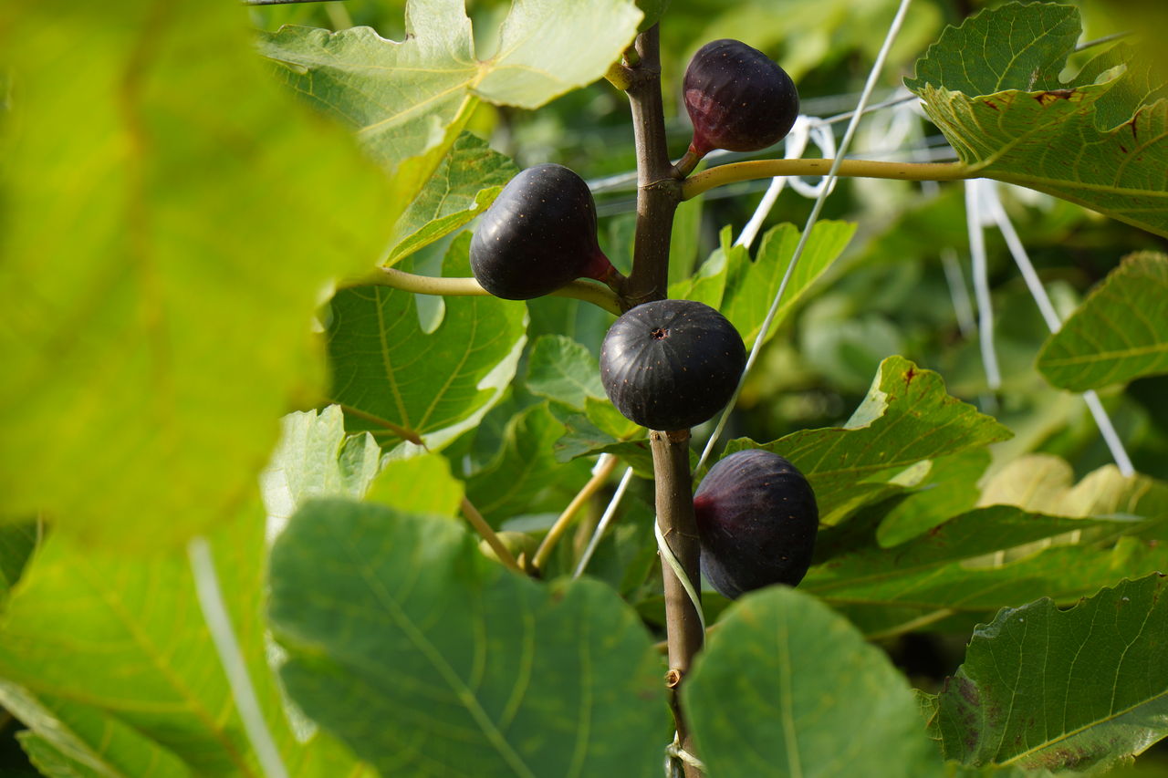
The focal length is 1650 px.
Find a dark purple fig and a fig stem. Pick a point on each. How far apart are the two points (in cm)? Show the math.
Dark purple fig: at (755, 523), depth ≈ 54.0 cm
Fig stem: at (687, 556), depth ≈ 54.4 cm
Offset in the image plane ≈ 2.5 cm
Depth offset = 54.4 − 54.0 = 0.4 cm
Straight-line distance = √(offset in the image plane² + depth offset²) = √(2.5² + 0.4²) = 2.5 cm
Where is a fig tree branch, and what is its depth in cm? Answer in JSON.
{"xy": [821, 169], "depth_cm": 57.0}
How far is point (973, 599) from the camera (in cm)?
72.8
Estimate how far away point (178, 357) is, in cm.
34.3
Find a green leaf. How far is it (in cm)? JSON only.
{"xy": [882, 438], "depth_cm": 59.8}
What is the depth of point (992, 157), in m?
0.577
